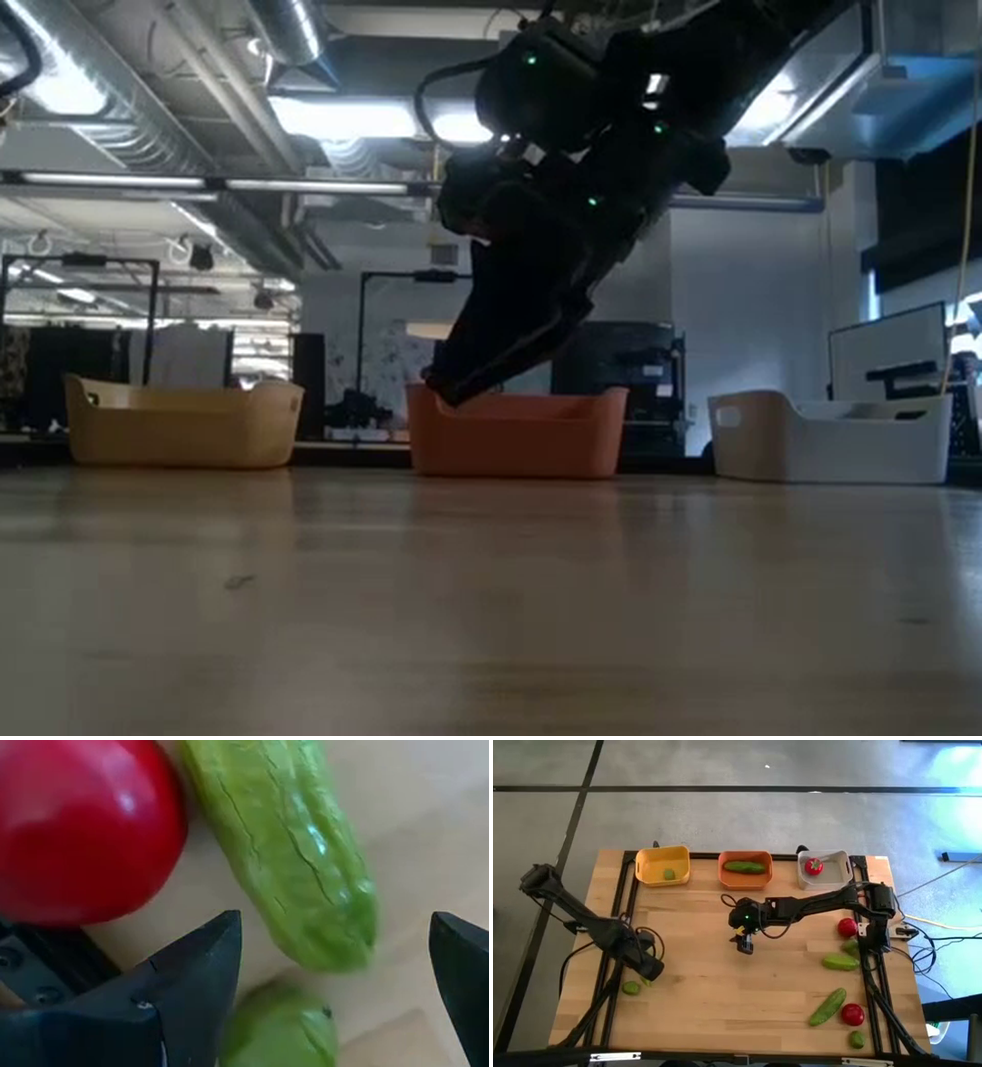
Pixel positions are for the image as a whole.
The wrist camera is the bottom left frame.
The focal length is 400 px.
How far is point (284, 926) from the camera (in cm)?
14.3
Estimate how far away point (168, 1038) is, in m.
0.061
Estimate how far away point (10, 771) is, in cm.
9.9
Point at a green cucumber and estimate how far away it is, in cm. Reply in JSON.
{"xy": [272, 806], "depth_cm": 12.3}
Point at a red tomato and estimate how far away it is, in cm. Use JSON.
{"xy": [44, 806], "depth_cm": 10.2}
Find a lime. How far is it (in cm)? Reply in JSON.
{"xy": [277, 1034], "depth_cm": 16.2}
